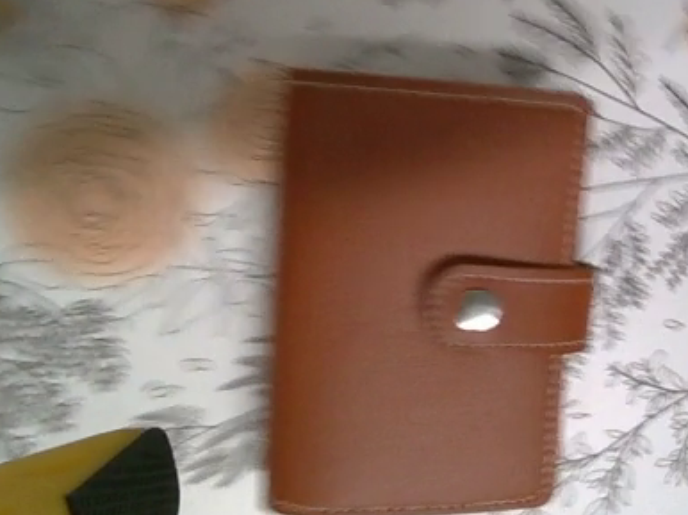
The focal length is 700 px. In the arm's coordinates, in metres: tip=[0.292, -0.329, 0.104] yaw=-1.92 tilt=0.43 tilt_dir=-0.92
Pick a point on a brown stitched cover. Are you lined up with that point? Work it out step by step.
Brown stitched cover: pixel (410, 177)
Spot straight below the gripper: (380, 329)
Offset right in the picture ≈ 0.008 m
Offset up in the picture ≈ 0.035 m
Picture right, in the arm's axes = (cos(yaw), sin(yaw)) = (cos(-1.92), sin(-1.92)) = (-0.342, -0.940)
Picture up, in the arm's axes = (-sin(yaw), cos(yaw)) = (0.940, -0.342)
Move = offset right * picture right + offset up * picture up = 0.008 * (-0.342, -0.940) + 0.035 * (0.940, -0.342) = (0.030, -0.019) m
Goal = tip + move = (0.292, -0.329) + (0.030, -0.019) = (0.322, -0.348) m
Length of the move = sqrt(0.030^2 + (-0.019)^2) = 0.036 m
Lined up (within 0.02 m)? 0.036 >= 0.02, so no
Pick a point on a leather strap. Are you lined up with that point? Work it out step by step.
Leather strap: pixel (546, 298)
Spot straight below the gripper: (380, 329)
Offset right in the picture ≈ 0.040 m
Offset up in the picture ≈ 0.005 m
Picture right, in the arm's axes = (cos(yaw), sin(yaw)) = (cos(-1.92), sin(-1.92)) = (-0.342, -0.940)
Picture up, in the arm's axes = (-sin(yaw), cos(yaw)) = (0.940, -0.342)
Move = offset right * picture right + offset up * picture up = 0.040 * (-0.342, -0.940) + 0.005 * (0.940, -0.342) = (-0.009, -0.039) m
Goal = tip + move = (0.292, -0.329) + (-0.009, -0.039) = (0.283, -0.368) m
Length of the move = sqrt((-0.009)^2 + (-0.039)^2) = 0.040 m
Lined up (within 0.02 m)? 0.040 >= 0.02, so no
